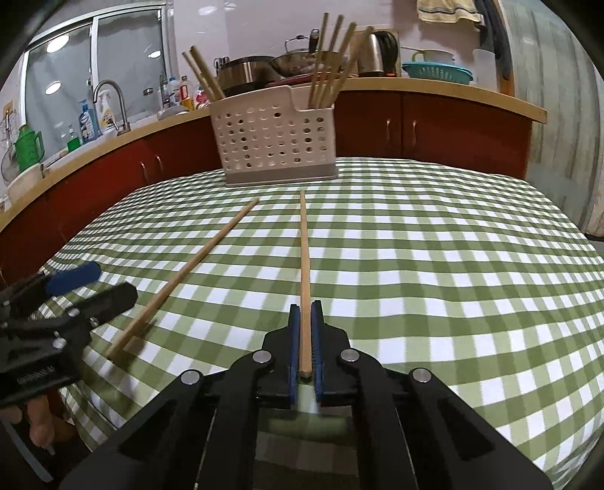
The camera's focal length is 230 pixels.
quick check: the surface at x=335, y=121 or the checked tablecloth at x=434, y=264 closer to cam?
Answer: the checked tablecloth at x=434, y=264
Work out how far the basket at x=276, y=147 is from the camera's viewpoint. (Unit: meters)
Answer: 0.309 meters
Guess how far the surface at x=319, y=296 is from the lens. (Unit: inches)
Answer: 5.9 inches
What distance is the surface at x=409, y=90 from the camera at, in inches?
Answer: 17.3 inches
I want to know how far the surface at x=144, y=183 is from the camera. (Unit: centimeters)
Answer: 65.1 centimeters
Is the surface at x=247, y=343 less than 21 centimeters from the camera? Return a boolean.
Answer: true
